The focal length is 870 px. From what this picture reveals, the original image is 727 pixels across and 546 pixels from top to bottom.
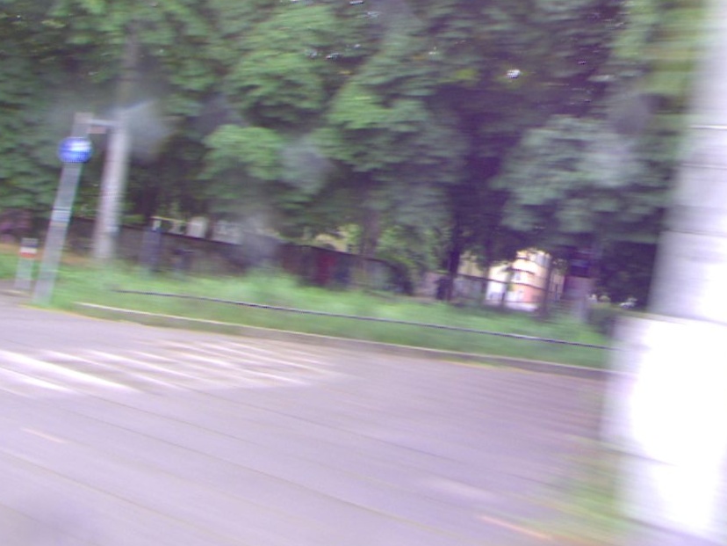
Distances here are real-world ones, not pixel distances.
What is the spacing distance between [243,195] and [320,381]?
1416 cm

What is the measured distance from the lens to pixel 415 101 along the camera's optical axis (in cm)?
2231

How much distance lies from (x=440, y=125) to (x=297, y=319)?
10380mm

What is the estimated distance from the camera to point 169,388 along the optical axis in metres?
8.22

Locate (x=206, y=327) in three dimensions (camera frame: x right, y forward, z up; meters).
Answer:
(-2.25, 13.72, -0.78)

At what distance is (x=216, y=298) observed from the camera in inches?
575

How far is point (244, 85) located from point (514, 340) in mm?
12081

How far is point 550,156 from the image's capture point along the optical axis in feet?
61.0

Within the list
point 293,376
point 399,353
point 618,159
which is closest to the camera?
point 293,376

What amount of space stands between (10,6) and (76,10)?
1.92 metres

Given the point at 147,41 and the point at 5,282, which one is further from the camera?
the point at 147,41

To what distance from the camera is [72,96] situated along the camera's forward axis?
2550cm

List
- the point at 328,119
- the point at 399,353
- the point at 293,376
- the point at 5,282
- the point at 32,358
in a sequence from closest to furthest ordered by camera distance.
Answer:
the point at 32,358
the point at 293,376
the point at 399,353
the point at 5,282
the point at 328,119

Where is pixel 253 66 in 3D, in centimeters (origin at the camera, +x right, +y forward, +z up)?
(-268, 2333, 508)

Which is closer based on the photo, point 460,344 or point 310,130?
point 460,344

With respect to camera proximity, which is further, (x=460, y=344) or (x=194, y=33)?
(x=194, y=33)

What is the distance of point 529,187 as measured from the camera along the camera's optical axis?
19375 mm

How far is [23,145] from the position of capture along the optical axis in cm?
2443

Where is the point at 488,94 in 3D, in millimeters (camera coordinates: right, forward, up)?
(3454, 23745, 4739)

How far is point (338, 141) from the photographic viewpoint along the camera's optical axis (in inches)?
906

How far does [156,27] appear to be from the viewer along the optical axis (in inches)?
962

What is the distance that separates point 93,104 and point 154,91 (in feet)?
9.32

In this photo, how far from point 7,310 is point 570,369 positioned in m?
8.39
